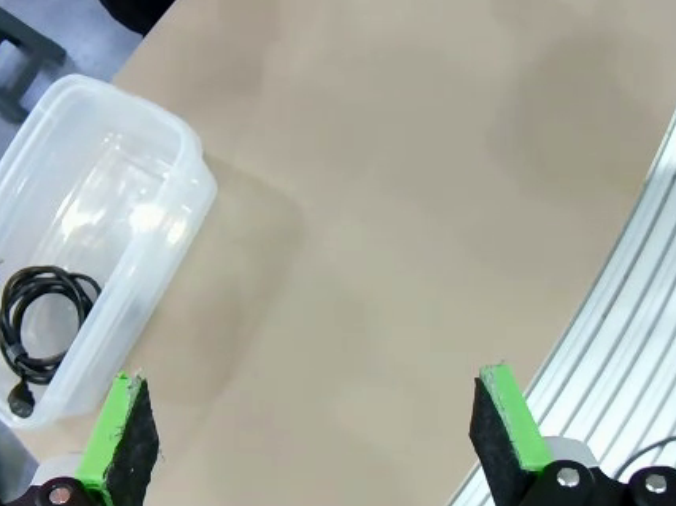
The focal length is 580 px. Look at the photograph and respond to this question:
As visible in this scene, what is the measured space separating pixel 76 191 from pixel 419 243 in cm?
39.2

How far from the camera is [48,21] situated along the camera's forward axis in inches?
78.02

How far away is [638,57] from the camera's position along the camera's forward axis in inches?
21.36

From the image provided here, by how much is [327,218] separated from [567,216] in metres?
0.234

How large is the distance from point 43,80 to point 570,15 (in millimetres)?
1946

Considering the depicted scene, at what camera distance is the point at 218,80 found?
2.091 feet

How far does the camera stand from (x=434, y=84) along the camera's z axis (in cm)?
58.1

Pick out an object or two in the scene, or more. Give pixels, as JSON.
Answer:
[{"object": "bin", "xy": [165, 145]}]

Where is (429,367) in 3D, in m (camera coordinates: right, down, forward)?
(0.083, 0.104, 0.514)

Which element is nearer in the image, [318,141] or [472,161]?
[472,161]

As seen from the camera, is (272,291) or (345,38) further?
(345,38)

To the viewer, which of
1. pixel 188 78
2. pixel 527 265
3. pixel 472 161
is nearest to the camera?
pixel 527 265

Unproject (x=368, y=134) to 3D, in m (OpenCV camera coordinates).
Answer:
(0.032, -0.122, 0.581)

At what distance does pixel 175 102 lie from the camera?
642 millimetres

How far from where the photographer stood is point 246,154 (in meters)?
0.604

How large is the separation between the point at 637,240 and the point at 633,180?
152 mm

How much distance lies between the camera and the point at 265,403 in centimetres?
53.5

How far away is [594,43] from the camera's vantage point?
0.557 metres
